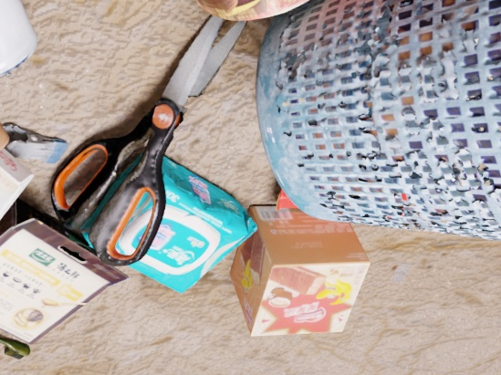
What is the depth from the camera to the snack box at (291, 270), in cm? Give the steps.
Edge pixels: (229, 271), (367, 271)
Physical span across the view ≈ 12.7 cm
Span in the image = 367 − 229 = 138 px
Focal length ≈ 840 px
Depth = focal length × physical span / span in the image = 840 × 12.7 / 138 = 77.3 cm
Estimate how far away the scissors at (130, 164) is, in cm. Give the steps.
Edge pixels: (213, 15), (108, 262)
Physical span across the view ≈ 20.9 cm
Span in the image = √((213 − 108)² + (262 − 15)²) = 268 px
Depth = focal length × physical span / span in the image = 840 × 20.9 / 268 = 65.5 cm
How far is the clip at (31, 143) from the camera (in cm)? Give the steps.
Edge pixels: (2, 124), (67, 146)
Physical span across the view ≈ 5.5 cm
Span in the image = √((67 − 2)² + (146 − 124)²) = 69 px
Depth = focal length × physical span / span in the image = 840 × 5.5 / 69 = 67.0 cm
